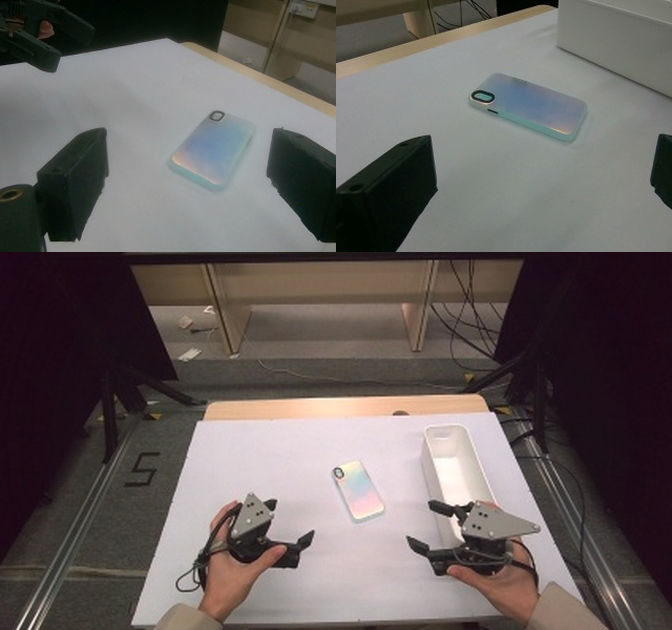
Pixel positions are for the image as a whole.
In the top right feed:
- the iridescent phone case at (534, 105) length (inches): 5.9
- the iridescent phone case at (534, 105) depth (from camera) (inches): 11.8
